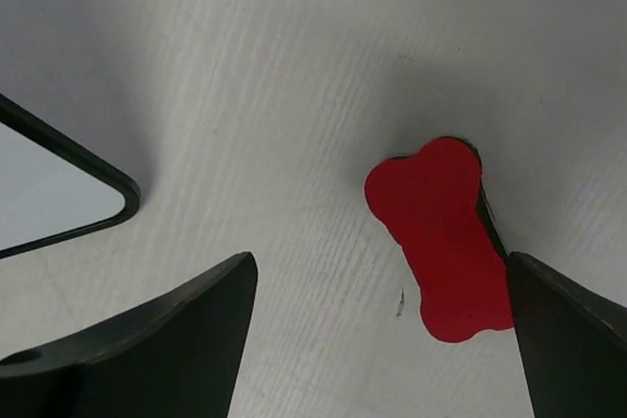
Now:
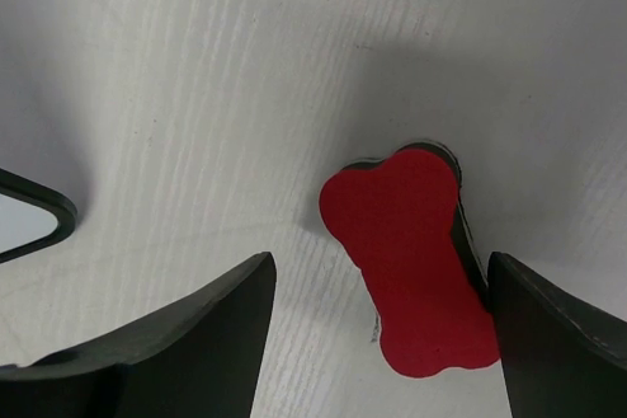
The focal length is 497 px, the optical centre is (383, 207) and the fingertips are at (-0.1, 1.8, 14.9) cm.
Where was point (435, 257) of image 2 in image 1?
[462, 230]
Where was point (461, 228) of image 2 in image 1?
[484, 207]
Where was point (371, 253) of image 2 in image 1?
[409, 230]
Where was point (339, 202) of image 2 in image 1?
[381, 187]
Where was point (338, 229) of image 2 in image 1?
[380, 210]
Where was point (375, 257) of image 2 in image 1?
[412, 234]
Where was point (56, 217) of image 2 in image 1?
[124, 197]
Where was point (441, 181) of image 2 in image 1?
[467, 166]
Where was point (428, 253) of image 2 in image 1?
[456, 227]
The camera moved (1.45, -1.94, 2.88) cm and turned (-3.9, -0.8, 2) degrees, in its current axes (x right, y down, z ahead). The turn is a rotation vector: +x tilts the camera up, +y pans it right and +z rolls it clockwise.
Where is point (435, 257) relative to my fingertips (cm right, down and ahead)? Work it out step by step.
Match in image 1: (462, 230)
Lens distortion: small
With the camera's turn undone = (462, 230) rotated by (3.9, 0.8, -2) degrees = (469, 193)
Parallax in y = 193 - 257 = -64 px
Pixels from centre = 193 - 207 = -14 px
Depth = (focal length * move down - pixels from centre * move ahead) / parallax = (497 * (-1.94) - (-14) * 2.88) / (-64) = (-964.18 - (-40.32)) / (-64) = -923.86 / (-64) = 14.4 cm
Right of the camera = (x - centre x) * depth / focal length = (435 - 383) * 14.4 / 497 = 1.5 cm
Down from the camera = (y - centre y) * depth / focal length = (257 - 207) * 14.4 / 497 = 1.4 cm
From the fingertips = (right, down, depth) - fingertips = (1.5, 1.4, 14.4) - (-0.1, 1.8, 14.9) = (1.6, -0.4, -0.5) cm
Would the fingertips close on that exact spot? yes
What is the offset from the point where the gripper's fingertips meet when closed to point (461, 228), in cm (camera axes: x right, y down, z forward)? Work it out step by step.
Match in image 1: (484, 207)
Lens distortion: small
With the camera's turn undone = (484, 207) rotated by (3.9, 0.8, -2) degrees = (491, 169)
Parallax in y = 169 - 228 = -59 px
Pixels from centre = 169 - 207 = -38 px
Depth = (focal length * move down - pixels from centre * move ahead) / parallax = (497 * (-1.94) - (-38) * 2.88) / (-59) = (-964.18 - (-109.44)) / (-59) = -854.74 / (-59) = 14.5 cm
Right of the camera = (x - centre x) * depth / focal length = (461 - 383) * 14.5 / 497 = 2.3 cm
Down from the camera = (y - centre y) * depth / focal length = (228 - 207) * 14.5 / 497 = 0.6 cm
From the fingertips = (right, down, depth) - fingertips = (2.3, 0.6, 14.5) - (-0.1, 1.8, 14.9) = (2.4, -1.2, -0.4) cm
Would the fingertips close on that exact spot? maybe
